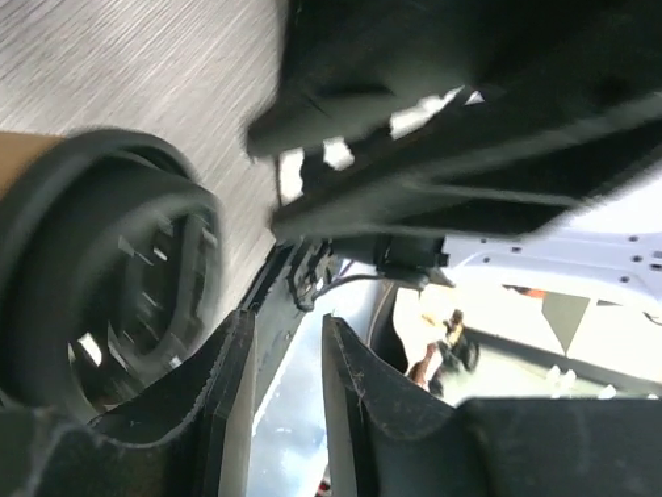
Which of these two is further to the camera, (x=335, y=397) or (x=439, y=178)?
(x=439, y=178)

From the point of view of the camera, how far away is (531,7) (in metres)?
0.132

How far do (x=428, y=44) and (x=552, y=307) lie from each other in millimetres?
1253

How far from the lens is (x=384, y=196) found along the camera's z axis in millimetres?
128

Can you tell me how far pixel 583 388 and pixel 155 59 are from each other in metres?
4.585

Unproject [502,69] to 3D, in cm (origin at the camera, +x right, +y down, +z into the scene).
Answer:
(4.8, -5.0, 14.8)

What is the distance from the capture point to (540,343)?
171.11 inches

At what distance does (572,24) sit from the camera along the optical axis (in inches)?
5.05

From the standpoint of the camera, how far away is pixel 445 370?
14.266 feet

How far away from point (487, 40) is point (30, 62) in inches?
6.66

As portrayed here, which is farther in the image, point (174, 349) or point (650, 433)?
point (174, 349)

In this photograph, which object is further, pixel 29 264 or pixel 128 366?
pixel 128 366

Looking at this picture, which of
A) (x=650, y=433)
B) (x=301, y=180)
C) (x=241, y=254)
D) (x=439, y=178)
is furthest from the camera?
(x=301, y=180)

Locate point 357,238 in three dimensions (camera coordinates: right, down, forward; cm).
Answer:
(2.8, -1.0, 55.7)

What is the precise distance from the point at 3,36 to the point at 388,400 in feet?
0.630

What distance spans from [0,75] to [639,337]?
16.181ft

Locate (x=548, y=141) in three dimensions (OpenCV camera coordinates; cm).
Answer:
(4.4, -2.2, 10.8)

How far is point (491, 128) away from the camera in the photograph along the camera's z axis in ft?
0.361

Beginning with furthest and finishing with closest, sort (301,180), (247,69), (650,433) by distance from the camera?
(301,180) → (247,69) → (650,433)

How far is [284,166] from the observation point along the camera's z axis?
42.6 centimetres

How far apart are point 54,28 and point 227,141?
0.154 m

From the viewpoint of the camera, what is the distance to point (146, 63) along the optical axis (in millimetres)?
255

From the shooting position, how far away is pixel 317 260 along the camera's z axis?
0.553 meters
